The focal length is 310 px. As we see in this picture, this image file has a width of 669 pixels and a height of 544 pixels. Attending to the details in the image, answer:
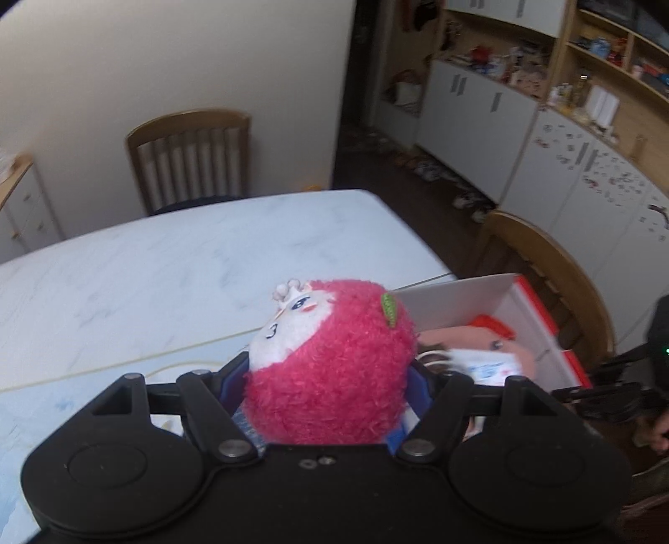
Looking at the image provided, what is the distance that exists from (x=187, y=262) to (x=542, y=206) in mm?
1948

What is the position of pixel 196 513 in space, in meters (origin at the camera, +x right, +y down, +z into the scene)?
(-0.023, 0.039, 0.039)

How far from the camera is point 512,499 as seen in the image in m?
0.039

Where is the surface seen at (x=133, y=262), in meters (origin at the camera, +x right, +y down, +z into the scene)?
(-0.332, -0.036, 0.448)

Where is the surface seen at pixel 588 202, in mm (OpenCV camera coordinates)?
(1450, -453, 1249)

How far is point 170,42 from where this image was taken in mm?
720

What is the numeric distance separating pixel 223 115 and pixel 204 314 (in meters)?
0.841

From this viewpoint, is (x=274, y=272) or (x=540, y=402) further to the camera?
(x=274, y=272)

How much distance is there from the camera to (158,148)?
938 mm

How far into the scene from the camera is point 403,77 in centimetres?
243.3

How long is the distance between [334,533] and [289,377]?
0.077 meters

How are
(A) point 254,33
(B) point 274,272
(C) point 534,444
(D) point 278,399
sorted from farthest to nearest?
1. (A) point 254,33
2. (B) point 274,272
3. (D) point 278,399
4. (C) point 534,444

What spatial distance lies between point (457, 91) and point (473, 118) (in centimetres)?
27.0

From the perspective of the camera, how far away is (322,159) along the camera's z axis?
1.370 meters

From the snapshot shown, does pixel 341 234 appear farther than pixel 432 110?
No

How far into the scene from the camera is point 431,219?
1.991 metres

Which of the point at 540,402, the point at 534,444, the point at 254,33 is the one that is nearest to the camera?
the point at 534,444

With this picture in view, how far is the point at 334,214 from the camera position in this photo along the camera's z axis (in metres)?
0.587

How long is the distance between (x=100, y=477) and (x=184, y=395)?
4.3cm

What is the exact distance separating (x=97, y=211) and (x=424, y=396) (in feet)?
4.623

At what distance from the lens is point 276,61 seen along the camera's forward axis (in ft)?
3.105

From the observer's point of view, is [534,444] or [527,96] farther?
[527,96]

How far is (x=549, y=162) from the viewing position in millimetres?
1417
